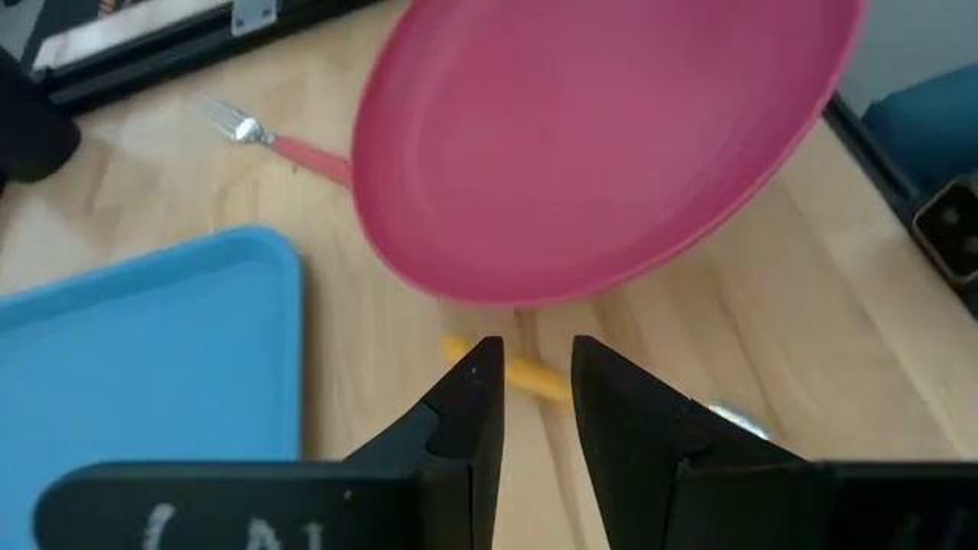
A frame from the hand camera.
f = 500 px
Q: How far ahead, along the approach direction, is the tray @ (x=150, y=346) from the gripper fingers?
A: It's 23.4cm.
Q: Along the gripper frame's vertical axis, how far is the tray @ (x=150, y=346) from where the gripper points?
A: Move 11.8cm down.
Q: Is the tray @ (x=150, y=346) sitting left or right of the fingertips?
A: Left!
